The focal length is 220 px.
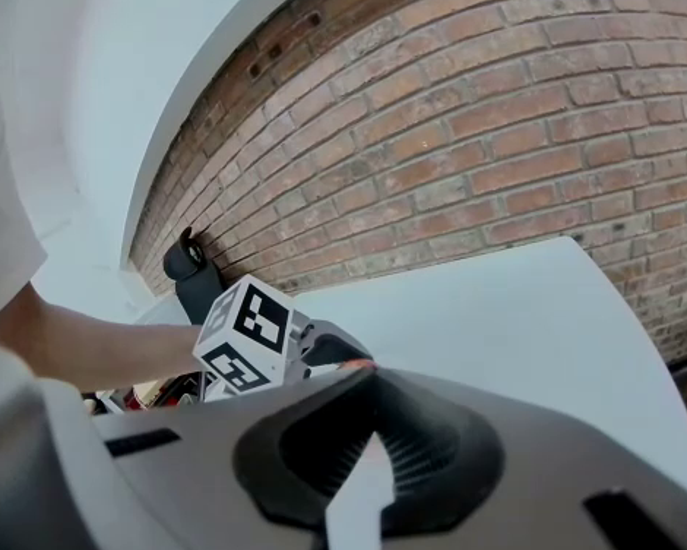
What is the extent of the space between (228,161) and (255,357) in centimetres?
64.9

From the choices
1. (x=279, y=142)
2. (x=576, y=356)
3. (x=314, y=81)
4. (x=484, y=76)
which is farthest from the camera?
(x=279, y=142)

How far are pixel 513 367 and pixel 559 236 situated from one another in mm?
330

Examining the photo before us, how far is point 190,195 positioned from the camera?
0.779 metres

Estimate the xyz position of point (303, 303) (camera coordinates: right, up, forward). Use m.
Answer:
(-0.129, -0.091, 0.713)

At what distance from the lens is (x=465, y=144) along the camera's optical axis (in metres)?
0.330

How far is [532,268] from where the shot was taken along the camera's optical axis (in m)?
0.306

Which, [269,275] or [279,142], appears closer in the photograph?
[279,142]

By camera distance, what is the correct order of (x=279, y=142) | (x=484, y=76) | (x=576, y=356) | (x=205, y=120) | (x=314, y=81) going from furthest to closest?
(x=205, y=120), (x=279, y=142), (x=314, y=81), (x=484, y=76), (x=576, y=356)

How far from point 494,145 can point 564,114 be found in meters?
0.149

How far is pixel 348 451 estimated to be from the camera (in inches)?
3.53

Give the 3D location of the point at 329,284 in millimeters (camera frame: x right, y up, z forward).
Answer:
(-43, -29, 691)

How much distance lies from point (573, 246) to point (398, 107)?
434 mm

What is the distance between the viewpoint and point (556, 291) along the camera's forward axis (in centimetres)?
24.0

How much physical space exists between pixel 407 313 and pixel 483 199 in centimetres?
27.7

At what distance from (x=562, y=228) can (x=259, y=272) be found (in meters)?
0.914

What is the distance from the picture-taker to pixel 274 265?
75.8cm

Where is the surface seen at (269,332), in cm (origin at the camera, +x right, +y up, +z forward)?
(-6.8, -5.3, 20.2)

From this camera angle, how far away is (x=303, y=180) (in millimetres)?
532

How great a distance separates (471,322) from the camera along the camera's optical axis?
30.4cm

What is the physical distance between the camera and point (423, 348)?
0.319m

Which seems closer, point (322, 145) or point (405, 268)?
point (322, 145)

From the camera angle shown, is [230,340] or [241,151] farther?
[241,151]
